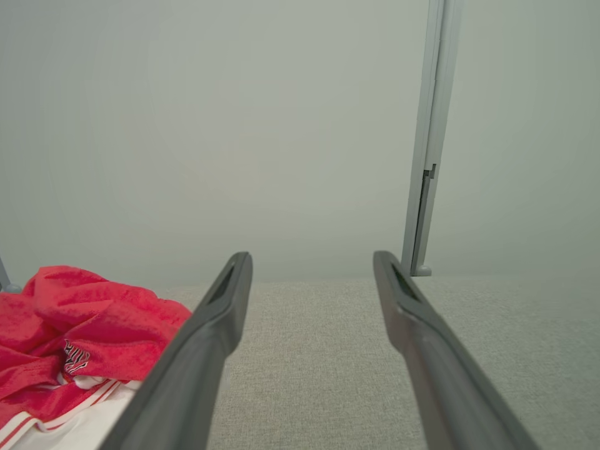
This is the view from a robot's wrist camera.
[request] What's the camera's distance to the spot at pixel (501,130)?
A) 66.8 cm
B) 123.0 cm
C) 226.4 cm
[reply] A)
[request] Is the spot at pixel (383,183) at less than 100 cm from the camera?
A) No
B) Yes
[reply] B)
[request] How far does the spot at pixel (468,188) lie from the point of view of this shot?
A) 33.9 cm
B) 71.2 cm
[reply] B)
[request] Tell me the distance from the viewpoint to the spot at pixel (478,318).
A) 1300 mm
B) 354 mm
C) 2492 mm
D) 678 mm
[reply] B)
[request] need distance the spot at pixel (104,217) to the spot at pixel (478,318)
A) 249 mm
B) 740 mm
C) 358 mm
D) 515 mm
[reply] B)
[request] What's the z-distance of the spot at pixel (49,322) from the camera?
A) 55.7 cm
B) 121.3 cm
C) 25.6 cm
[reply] C)
